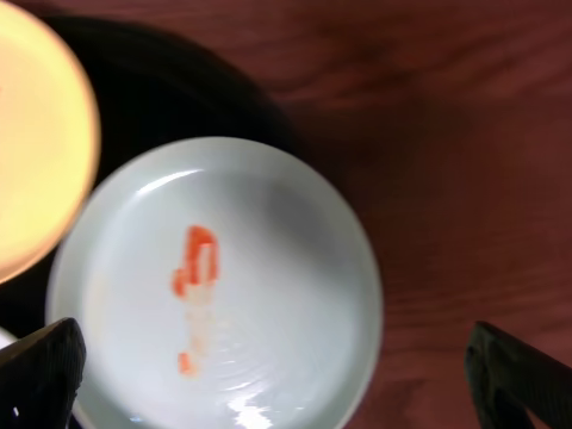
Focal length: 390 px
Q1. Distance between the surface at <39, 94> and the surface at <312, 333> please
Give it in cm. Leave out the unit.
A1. 22.5

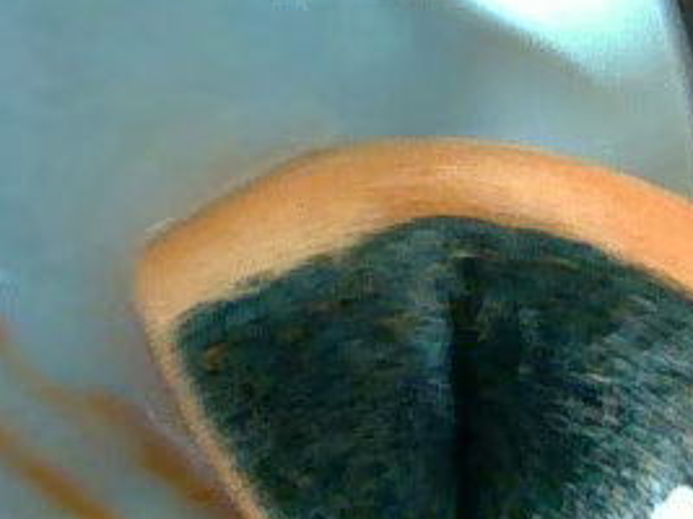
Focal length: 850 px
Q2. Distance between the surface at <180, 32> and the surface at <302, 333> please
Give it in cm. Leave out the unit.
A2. 2.9

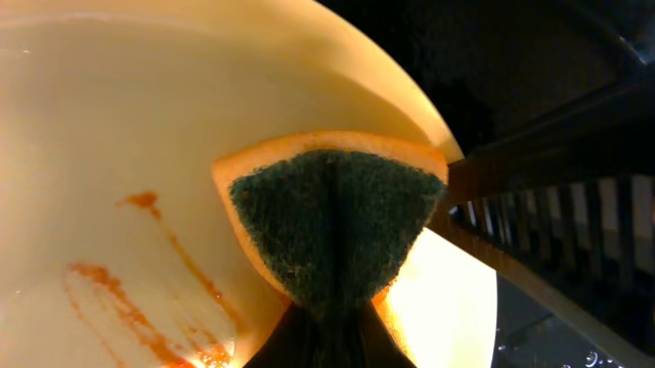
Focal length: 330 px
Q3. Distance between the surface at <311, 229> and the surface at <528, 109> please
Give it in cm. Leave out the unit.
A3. 9.5

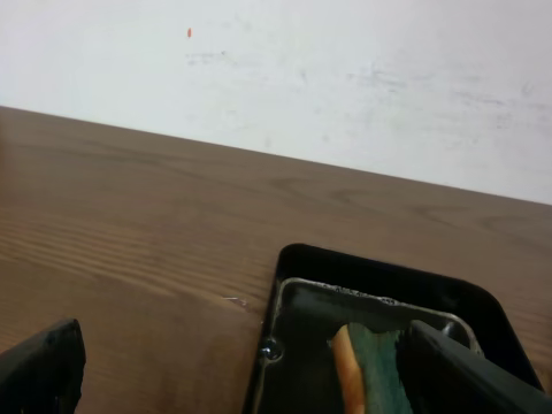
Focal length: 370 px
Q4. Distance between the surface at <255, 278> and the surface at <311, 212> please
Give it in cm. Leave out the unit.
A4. 15.4

